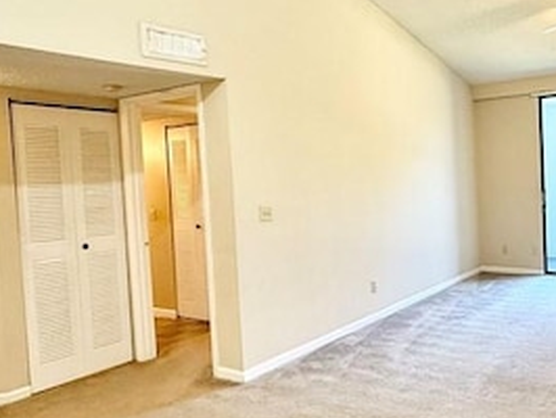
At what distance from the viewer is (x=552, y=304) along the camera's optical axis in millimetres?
5141

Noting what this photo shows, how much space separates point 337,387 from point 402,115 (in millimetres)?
2972

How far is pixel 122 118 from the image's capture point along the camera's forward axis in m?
4.79

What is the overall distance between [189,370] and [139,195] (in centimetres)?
143

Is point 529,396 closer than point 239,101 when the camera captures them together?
Yes

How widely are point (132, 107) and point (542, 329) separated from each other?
3.75 metres

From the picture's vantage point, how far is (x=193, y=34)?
146 inches

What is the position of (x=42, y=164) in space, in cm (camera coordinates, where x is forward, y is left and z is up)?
(442, 154, 32)

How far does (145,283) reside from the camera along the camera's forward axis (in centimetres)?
484

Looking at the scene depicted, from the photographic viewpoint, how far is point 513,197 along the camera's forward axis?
682 cm

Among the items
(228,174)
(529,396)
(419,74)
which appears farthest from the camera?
(419,74)

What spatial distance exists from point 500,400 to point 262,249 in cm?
189

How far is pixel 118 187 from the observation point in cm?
482

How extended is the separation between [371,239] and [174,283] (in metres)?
2.20

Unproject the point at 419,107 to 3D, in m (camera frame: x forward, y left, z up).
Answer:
(5.86, -1.55, 1.09)

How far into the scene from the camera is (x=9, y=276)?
4245 mm

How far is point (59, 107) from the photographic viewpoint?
14.7 ft

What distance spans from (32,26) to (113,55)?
1.41 feet

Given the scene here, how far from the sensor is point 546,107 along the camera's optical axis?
6.87 m

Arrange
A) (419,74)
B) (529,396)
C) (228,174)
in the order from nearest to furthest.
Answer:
(529,396) < (228,174) < (419,74)

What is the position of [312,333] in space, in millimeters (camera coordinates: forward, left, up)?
(4494, -317, -975)

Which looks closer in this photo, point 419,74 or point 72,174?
point 72,174

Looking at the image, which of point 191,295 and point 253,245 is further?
point 191,295
